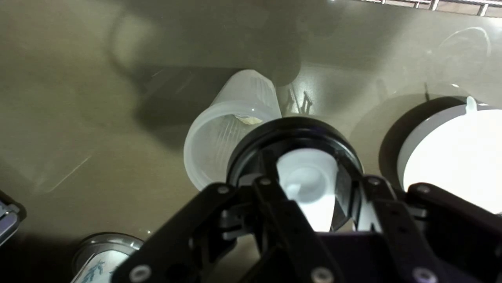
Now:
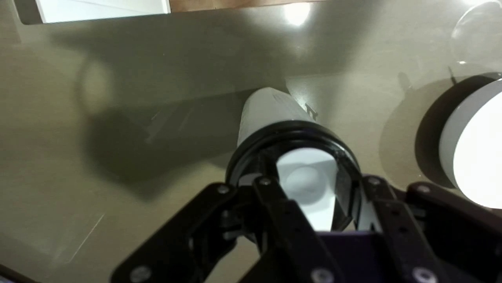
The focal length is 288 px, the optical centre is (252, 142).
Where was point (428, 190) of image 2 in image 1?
on the gripper
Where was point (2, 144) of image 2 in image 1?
[2, 72]
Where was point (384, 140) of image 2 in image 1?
[353, 138]
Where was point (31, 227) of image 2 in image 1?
[20, 153]
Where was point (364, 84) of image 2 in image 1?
[344, 83]
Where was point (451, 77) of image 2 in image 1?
[426, 93]
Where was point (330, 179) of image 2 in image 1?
moved
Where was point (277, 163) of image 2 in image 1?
moved
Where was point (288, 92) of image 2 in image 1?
[273, 77]
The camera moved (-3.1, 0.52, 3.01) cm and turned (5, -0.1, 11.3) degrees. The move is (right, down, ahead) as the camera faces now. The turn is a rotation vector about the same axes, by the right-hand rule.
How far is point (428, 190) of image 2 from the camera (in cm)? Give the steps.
Same point in image 1: it moves with the camera, so can't triangulate
Depth ≈ 11.9 cm
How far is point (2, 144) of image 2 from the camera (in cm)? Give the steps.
Same point in image 1: (2, 72)
Lens distortion: small
Corrected for the turn = (2, 72) rotated by (-5, 0.1, -11.3) degrees = (-1, 147)
Shift in x = -1 - 2 = -3 px, too small to triangulate
Depth ≈ 37.6 cm
